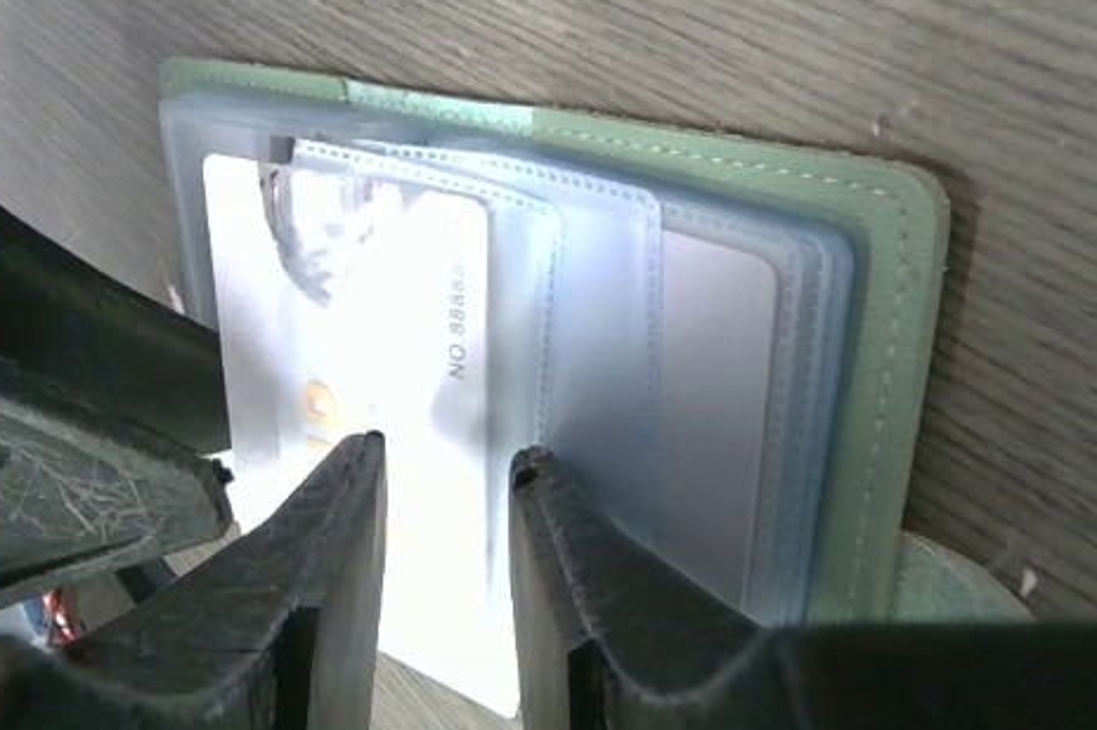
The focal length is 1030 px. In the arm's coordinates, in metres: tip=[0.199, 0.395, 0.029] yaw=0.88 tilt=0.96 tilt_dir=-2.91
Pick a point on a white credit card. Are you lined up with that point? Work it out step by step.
White credit card: pixel (348, 256)
Spot straight below the gripper: (492, 445)
Gap right in the picture ~ -0.027 m
Gap up in the picture ~ 0.026 m
Picture right, in the arm's axes = (cos(yaw), sin(yaw)) = (cos(0.88), sin(0.88)) = (0.637, 0.771)
Picture up, in the arm's axes = (-sin(yaw), cos(yaw)) = (-0.771, 0.637)
Move = gap right * picture right + gap up * picture up = -0.027 * (0.637, 0.771) + 0.026 * (-0.771, 0.637) = (-0.037, -0.004) m
Goal = tip + move = (0.199, 0.395) + (-0.037, -0.004) = (0.162, 0.391) m
Distance to move = sqrt((-0.037)**2 + (-0.004)**2) = 0.037 m
Lined up (within 0.02 m)? 0.037 >= 0.02, so no
